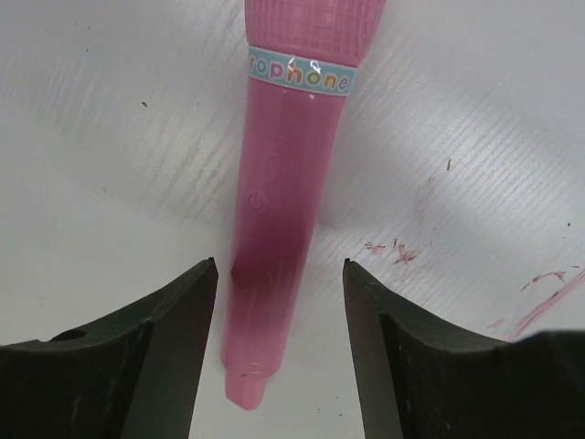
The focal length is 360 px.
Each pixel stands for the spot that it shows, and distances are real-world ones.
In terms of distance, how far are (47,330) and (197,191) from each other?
12.6 centimetres

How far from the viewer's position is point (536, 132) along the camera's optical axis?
150 mm

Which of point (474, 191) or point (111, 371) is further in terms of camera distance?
point (474, 191)

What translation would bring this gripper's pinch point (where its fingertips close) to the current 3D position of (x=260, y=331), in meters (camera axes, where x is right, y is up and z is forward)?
(-0.009, -0.029, 0.010)

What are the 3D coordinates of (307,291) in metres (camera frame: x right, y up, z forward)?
(0.007, -0.035, 0.185)

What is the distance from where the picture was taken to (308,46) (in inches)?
4.23

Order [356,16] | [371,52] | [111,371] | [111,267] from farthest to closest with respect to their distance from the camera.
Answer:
[111,267], [371,52], [356,16], [111,371]

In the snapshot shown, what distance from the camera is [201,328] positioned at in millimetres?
125

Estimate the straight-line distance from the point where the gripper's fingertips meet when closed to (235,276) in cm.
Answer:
1.9

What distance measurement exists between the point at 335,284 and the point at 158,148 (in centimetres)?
10.6

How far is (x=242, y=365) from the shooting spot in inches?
6.58

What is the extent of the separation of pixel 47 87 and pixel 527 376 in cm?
18.6

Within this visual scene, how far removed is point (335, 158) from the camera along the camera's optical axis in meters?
0.16

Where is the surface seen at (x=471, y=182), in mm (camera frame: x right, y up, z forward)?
(79, 19, 159)

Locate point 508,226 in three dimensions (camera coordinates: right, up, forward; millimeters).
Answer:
(101, -1, 167)

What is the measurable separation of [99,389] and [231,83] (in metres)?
0.12

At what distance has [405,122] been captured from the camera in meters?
0.15

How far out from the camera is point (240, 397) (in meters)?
0.18

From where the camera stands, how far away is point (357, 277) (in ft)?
0.39

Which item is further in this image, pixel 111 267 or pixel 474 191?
pixel 111 267

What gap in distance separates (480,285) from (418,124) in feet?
0.29

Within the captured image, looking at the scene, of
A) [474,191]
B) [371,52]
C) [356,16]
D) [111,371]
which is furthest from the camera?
[474,191]

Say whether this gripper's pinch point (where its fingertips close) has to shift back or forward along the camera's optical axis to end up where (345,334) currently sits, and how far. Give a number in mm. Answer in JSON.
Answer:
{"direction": "forward", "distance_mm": 45}

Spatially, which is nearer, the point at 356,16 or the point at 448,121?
the point at 356,16

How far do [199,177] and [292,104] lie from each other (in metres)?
0.07

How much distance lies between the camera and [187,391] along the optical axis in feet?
0.36

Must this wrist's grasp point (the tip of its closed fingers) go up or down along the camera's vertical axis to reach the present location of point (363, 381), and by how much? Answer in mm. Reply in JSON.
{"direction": "down", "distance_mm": 29}
